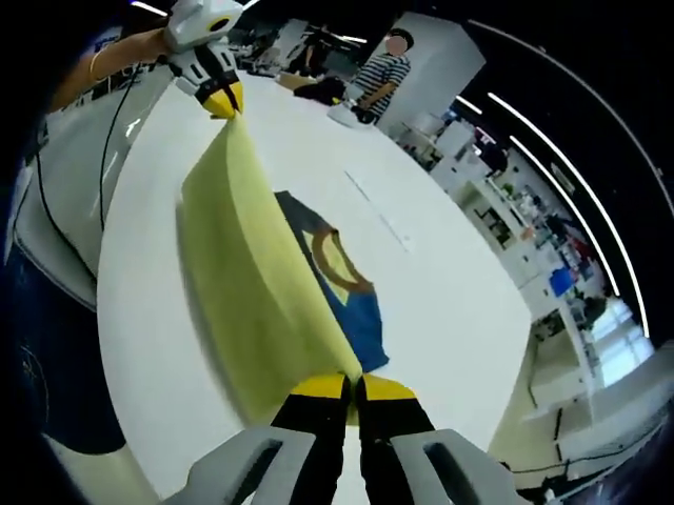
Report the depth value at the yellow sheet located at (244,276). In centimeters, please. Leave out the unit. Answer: 14.5
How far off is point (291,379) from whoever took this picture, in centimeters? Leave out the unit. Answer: 13.0
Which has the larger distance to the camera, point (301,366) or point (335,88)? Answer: point (335,88)
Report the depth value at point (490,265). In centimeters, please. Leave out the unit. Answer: 68.9
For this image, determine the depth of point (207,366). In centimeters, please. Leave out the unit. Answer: 18.5
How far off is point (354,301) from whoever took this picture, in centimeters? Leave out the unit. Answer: 32.5
